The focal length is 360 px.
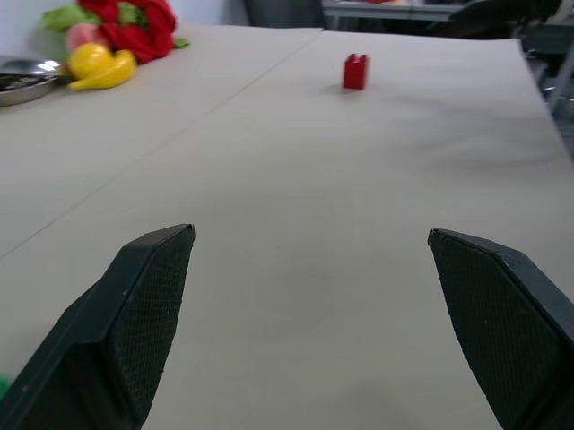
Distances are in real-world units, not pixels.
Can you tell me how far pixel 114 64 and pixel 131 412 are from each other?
1.991 feet

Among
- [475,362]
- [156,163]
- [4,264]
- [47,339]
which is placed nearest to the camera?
[47,339]

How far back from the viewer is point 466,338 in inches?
3.23

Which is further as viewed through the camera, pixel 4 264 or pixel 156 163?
pixel 156 163

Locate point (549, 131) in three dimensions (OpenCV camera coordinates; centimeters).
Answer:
(30.7, -10.0, 40.7)

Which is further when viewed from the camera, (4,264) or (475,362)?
(4,264)

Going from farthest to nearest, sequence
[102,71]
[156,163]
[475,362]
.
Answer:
[102,71] > [156,163] > [475,362]

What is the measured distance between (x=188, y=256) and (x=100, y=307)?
4.1 cm

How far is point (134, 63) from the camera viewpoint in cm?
59.0

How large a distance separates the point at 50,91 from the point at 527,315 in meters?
0.70

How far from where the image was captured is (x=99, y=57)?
0.54m

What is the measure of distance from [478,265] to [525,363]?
21 millimetres

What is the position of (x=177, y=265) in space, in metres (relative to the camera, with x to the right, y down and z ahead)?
(-0.028, 0.012, 0.089)

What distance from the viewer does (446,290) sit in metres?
0.09

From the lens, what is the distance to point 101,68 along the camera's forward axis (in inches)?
21.29

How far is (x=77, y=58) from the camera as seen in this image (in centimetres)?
52.4

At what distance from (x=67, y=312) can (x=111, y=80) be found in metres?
0.60

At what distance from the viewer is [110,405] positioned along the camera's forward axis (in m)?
0.06

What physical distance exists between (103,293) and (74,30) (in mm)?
657

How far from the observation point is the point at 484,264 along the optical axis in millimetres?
76

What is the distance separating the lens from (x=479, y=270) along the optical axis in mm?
77

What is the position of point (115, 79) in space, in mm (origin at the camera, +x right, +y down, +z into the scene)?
(-275, -221, 562)

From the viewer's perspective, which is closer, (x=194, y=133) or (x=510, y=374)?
(x=510, y=374)
